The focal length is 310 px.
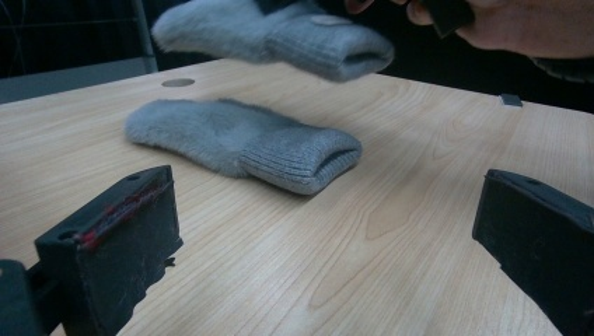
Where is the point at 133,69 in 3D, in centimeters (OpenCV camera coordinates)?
(-68.9, -41.8, 127.4)

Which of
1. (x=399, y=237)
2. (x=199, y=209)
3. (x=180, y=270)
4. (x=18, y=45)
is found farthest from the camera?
(x=18, y=45)

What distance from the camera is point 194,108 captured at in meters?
0.280

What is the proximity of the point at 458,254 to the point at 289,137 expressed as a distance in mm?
138

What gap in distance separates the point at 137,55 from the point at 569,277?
1.482 meters

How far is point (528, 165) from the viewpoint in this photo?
26.4cm

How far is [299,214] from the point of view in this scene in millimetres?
205

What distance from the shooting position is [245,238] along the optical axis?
18.5 cm

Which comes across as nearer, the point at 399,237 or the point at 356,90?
the point at 399,237

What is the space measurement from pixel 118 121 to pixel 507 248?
1.229ft

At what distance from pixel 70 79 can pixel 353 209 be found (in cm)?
135.6

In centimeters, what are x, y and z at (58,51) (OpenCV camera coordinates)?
(-86.7, -42.6, 109.4)

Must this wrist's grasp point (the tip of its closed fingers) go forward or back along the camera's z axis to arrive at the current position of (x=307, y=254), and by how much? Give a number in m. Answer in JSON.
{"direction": "forward", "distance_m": 0.062}

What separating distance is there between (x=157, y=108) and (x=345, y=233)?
214 mm

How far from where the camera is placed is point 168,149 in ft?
0.890

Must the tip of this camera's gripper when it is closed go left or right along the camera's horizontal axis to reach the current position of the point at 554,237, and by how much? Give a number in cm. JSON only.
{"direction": "right", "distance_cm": 4.8}

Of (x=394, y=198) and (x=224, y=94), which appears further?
(x=224, y=94)

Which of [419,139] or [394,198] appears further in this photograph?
[419,139]

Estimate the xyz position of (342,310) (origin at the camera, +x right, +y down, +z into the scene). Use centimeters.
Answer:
(2.2, 6.8, 14.5)

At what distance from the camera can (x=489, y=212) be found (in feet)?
0.282

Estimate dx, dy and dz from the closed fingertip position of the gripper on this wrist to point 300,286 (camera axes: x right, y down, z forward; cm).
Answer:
(-0.8, 5.3, 4.3)

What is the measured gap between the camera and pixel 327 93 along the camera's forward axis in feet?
1.424

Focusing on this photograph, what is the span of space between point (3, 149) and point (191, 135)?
0.187 m

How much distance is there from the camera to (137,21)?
1.209 metres

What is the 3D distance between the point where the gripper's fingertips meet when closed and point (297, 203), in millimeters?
104

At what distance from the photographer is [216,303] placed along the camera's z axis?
0.482 ft

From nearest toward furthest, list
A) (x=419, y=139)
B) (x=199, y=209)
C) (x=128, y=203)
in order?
(x=128, y=203) → (x=199, y=209) → (x=419, y=139)
